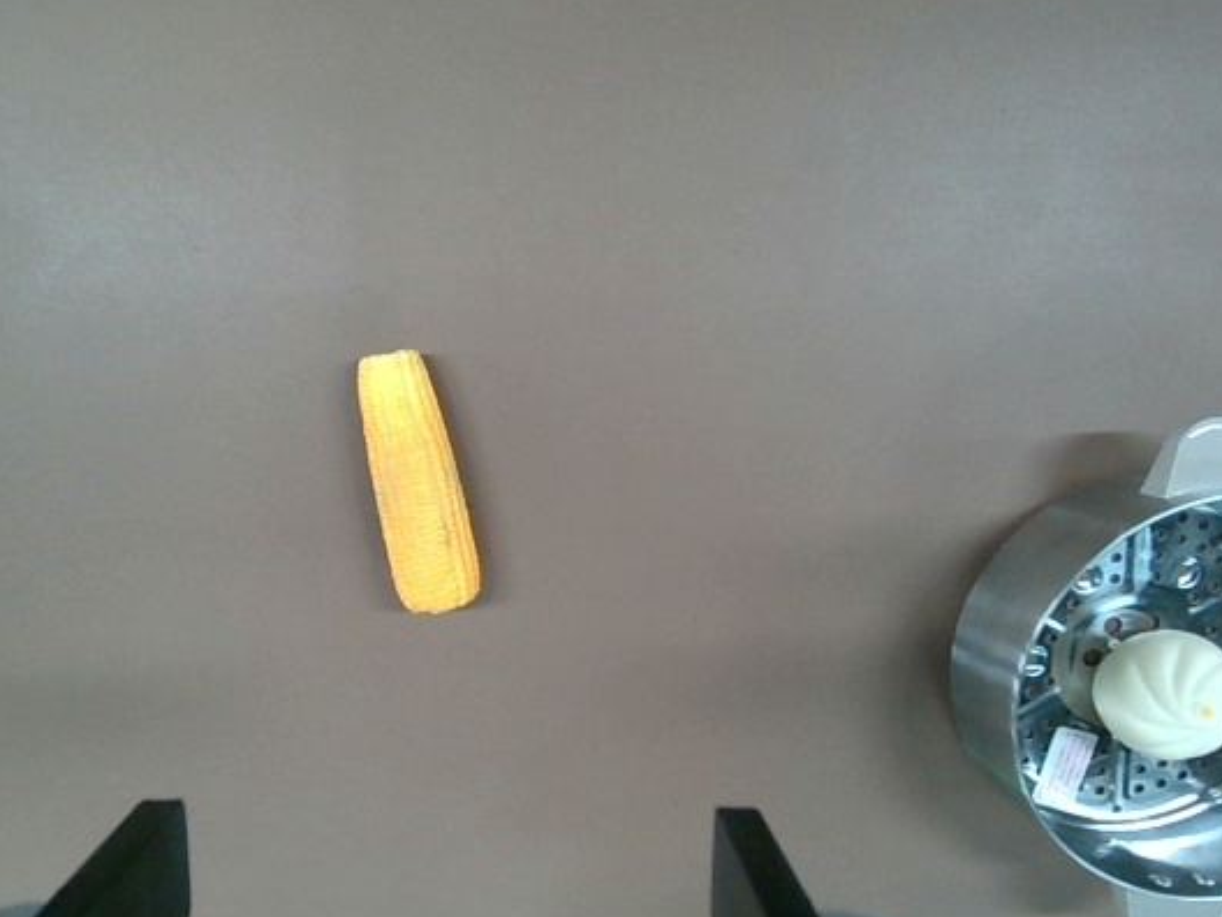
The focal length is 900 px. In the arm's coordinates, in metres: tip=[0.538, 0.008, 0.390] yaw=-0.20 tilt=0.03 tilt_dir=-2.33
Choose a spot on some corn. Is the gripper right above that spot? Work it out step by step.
Corn: pixel (410, 457)
Where the gripper would land: (503, 509)
Offset right in the image ~ -0.050 m
Offset up in the image ~ 0.037 m
Image right, in the arm's axes = (cos(yaw), sin(yaw)) = (cos(-0.20), sin(-0.20)) = (0.980, -0.199)
Image up, in the arm's axes = (-sin(yaw), cos(yaw)) = (0.199, 0.980)
Move = offset right * image right + offset up * image up = -0.050 * (0.980, -0.199) + 0.037 * (0.199, 0.980) = (-0.042, 0.046) m
Target = tip + move = (0.538, 0.008) + (-0.042, 0.046) = (0.496, 0.054) m
Length of the move = sqrt((-0.042)**2 + 0.046**2) = 0.062 m
Lined up (within 0.02 m)? 0.062 >= 0.02, so no
